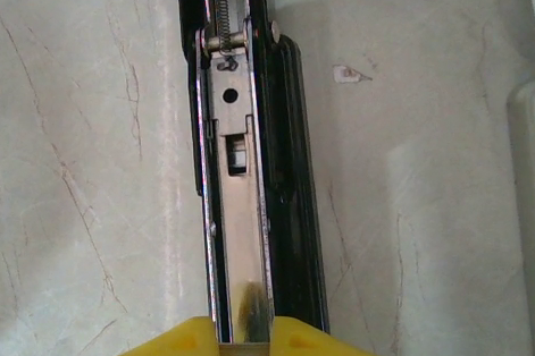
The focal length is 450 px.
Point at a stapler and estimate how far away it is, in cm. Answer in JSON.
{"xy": [236, 167], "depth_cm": 11.1}
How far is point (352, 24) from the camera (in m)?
0.133
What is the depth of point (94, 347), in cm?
15.4
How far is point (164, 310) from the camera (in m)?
0.147
